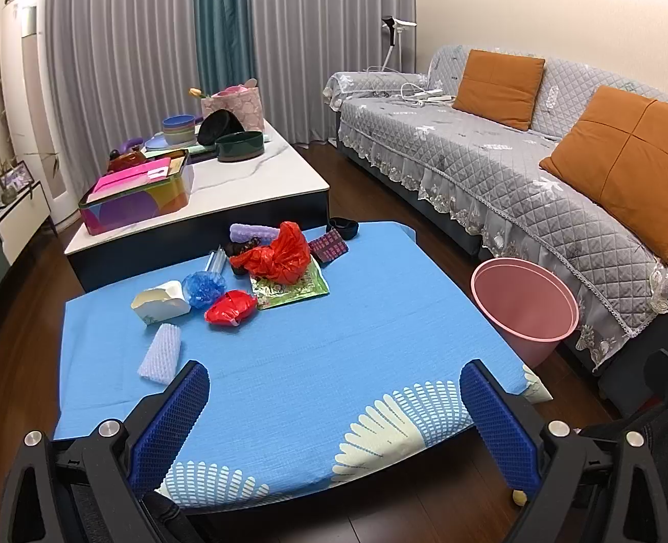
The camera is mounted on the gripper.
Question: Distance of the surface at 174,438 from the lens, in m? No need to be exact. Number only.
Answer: 0.08

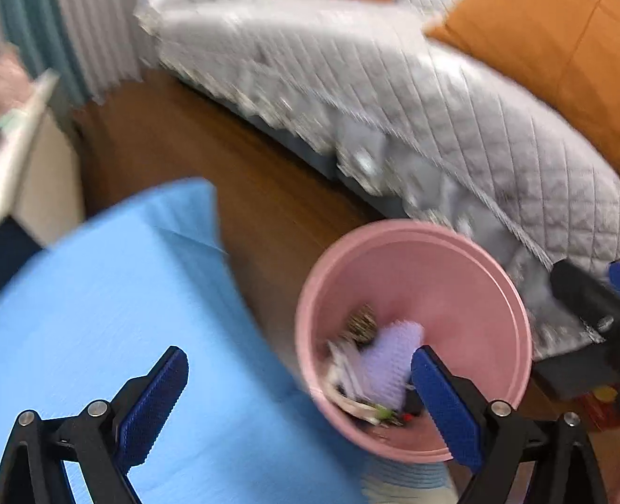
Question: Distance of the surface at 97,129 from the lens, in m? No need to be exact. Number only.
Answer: 1.05

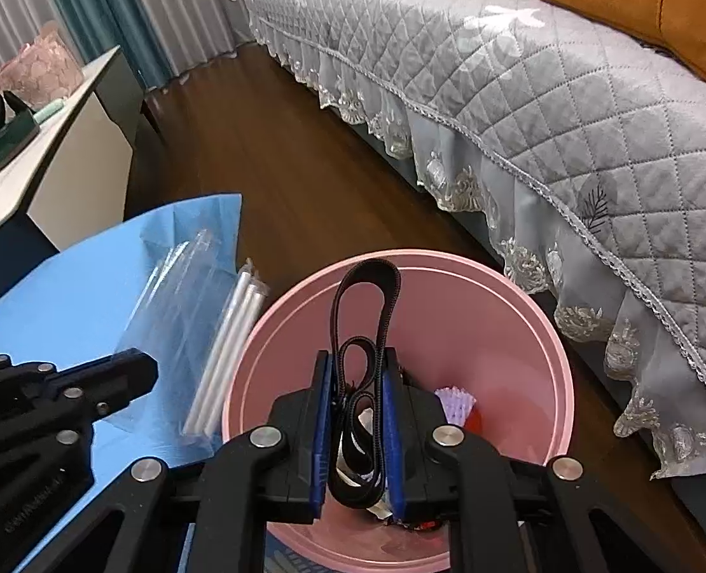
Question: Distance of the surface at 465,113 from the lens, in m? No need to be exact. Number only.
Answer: 0.38

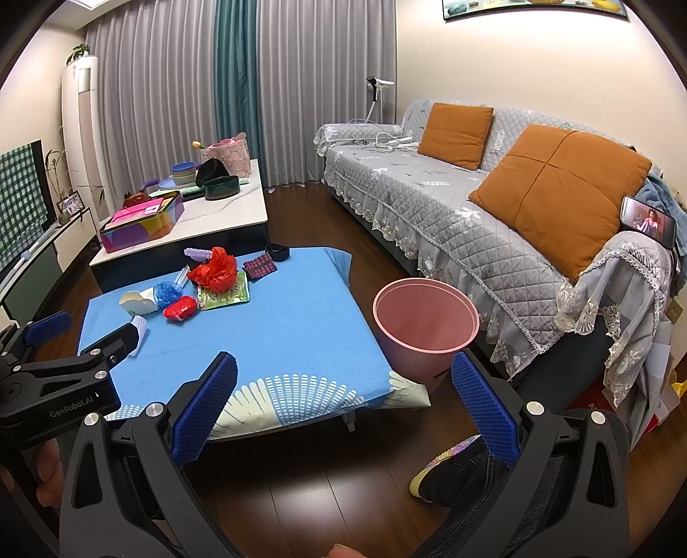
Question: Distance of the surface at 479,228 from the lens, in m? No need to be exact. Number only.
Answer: 0.63

